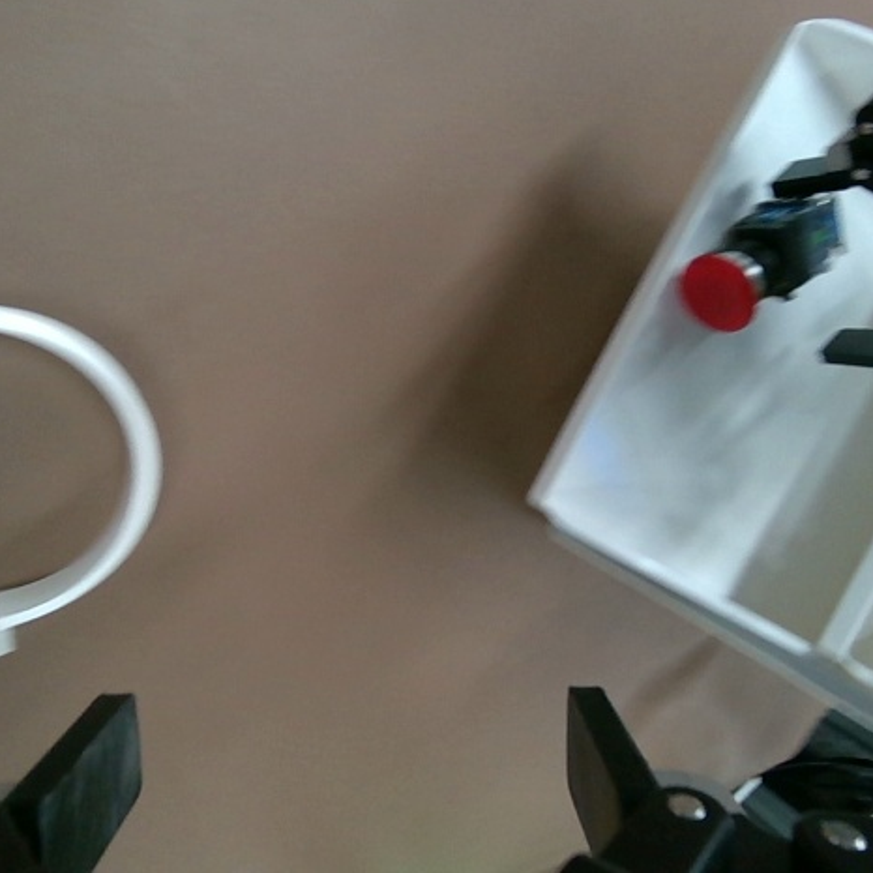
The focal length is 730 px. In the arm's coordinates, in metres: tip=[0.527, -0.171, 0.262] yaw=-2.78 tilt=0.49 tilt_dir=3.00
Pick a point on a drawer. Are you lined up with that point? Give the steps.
Drawer: at (697, 501)
Where the gripper would land: (175, 412)
Error right in the image ≈ 0.284 m
Error up in the image ≈ -0.070 m
Image right, in the arm's axes = (cos(yaw), sin(yaw)) = (cos(-2.78), sin(-2.78)) = (-0.935, -0.354)
Image up, in the arm's axes = (-sin(yaw), cos(yaw)) = (0.354, -0.935)
Move = error right × image right + error up × image up = 0.284 × (-0.935, -0.354) + (-0.070) × (0.354, -0.935) = (-0.290, -0.035) m
Goal = tip + move = (0.527, -0.171) + (-0.290, -0.035) = (0.237, -0.206) m
Length of the move = √((-0.290)² + (-0.035)²) = 0.292 m
Lined up (within 0.02 m)? 0.292 ≥ 0.02, so no
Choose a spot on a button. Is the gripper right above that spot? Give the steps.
Button: at (722, 289)
Where the gripper would land: (175, 412)
Error right in the image ≈ 0.252 m
Error up in the image ≈ 0.062 m
Image right, in the arm's axes = (cos(yaw), sin(yaw)) = (cos(-2.78), sin(-2.78)) = (-0.935, -0.354)
Image up, in the arm's axes = (-sin(yaw), cos(yaw)) = (0.354, -0.935)
Move = error right × image right + error up × image up = 0.252 × (-0.935, -0.354) + 0.062 × (0.354, -0.935) = (-0.214, -0.147) m
Goal = tip + move = (0.527, -0.171) + (-0.214, -0.147) = (0.313, -0.318) m
Length of the move = √((-0.214)² + (-0.147)²) = 0.260 m
Lined up (within 0.02 m)? 0.260 ≥ 0.02, so no
